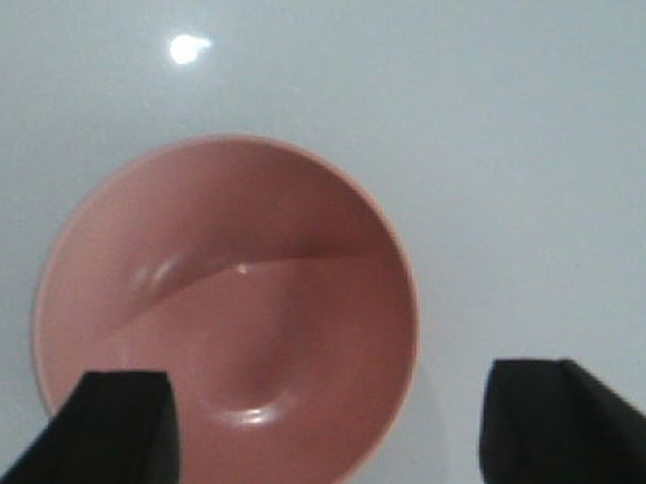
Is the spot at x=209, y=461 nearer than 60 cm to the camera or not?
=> yes
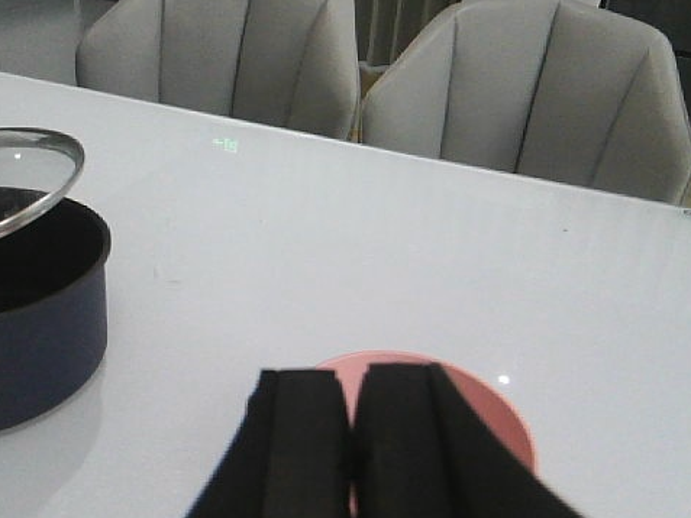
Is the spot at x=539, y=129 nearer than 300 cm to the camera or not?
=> yes
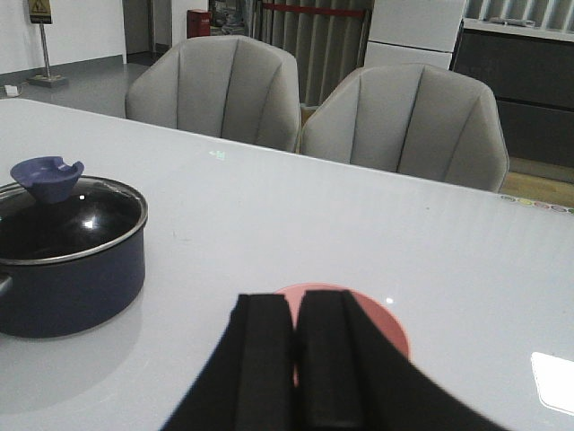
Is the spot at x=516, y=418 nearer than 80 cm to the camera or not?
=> yes
